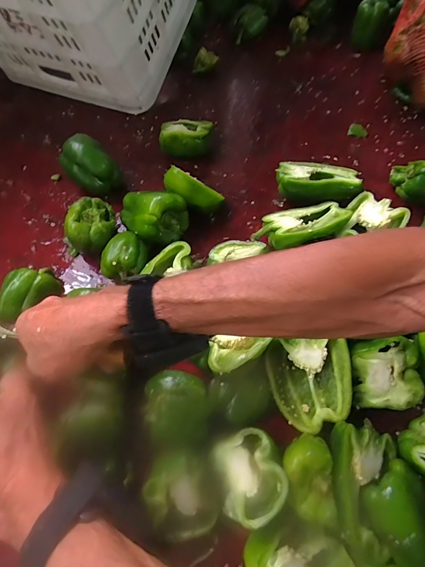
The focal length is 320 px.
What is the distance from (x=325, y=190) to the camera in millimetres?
482

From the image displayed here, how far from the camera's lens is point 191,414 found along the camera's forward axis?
33.8cm

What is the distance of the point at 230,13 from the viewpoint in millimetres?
684

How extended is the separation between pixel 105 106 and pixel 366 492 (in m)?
0.726

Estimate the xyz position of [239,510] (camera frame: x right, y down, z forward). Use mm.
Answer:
(24, 206, 290)

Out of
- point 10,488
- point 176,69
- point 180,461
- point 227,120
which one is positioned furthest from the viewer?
point 176,69

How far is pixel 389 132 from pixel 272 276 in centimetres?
55.5

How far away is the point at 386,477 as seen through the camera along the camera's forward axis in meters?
0.305

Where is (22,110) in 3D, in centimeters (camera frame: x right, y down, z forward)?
(-37.2, -33.9, 62.6)

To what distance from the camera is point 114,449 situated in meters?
0.337

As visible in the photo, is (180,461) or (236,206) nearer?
(180,461)

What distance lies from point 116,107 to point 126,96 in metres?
0.053

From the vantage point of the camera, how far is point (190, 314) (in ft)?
0.781

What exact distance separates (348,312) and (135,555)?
22.2cm

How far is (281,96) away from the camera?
621mm

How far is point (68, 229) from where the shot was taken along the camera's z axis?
16.93 inches

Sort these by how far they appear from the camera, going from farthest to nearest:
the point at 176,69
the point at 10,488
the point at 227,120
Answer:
the point at 176,69, the point at 227,120, the point at 10,488

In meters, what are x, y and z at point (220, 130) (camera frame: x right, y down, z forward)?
(0.014, -0.276, 0.578)

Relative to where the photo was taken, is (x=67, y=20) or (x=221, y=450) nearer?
(x=221, y=450)

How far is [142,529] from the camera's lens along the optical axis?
1.031 ft

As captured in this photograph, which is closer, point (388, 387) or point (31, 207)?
point (388, 387)

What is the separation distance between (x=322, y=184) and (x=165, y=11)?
42.5cm

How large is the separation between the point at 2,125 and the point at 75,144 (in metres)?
0.246
